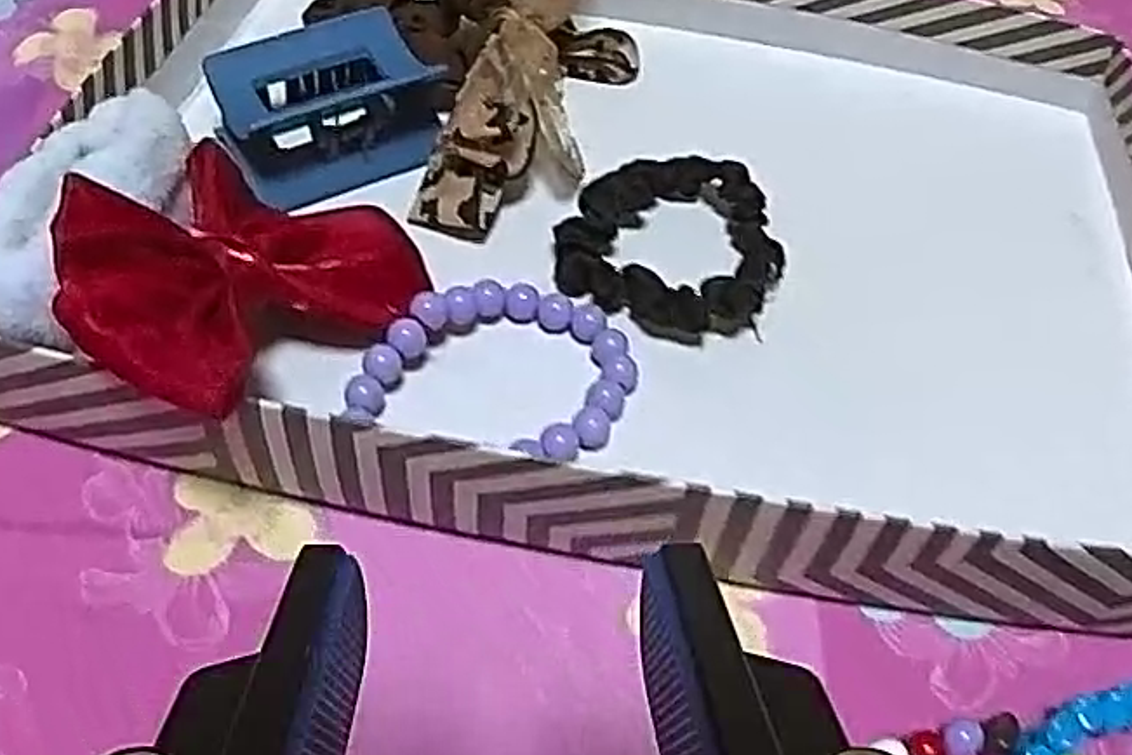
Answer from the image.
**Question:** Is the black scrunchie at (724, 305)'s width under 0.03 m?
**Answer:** no

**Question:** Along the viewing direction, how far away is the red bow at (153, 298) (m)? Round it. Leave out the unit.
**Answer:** 0.22

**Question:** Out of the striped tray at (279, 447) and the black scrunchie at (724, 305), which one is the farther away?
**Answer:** black scrunchie

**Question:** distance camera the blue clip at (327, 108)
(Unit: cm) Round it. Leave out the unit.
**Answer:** 30

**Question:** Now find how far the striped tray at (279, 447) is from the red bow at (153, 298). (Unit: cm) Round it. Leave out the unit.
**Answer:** 4

